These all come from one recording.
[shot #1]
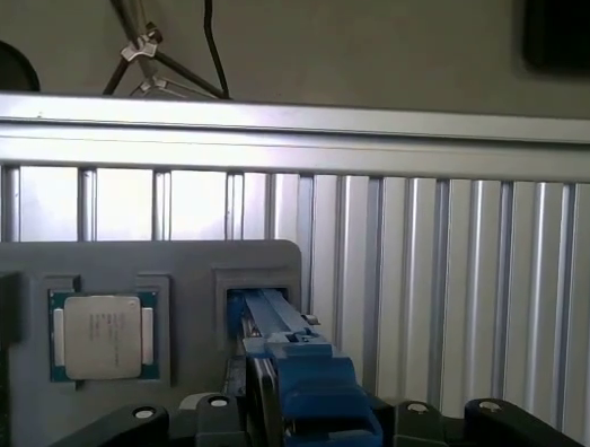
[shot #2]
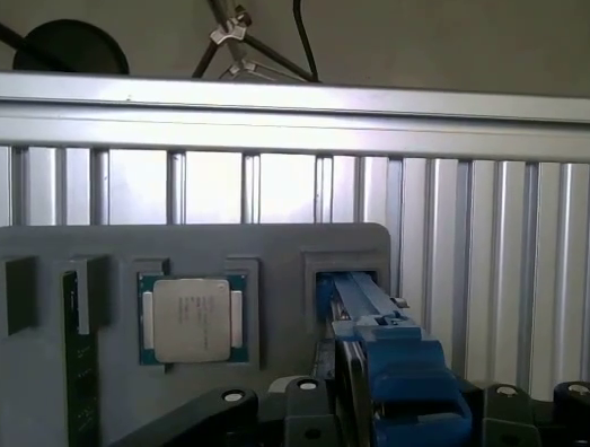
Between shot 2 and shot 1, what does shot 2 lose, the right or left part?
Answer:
right
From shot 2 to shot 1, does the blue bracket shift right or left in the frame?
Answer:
left
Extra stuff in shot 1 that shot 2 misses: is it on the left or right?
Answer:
right
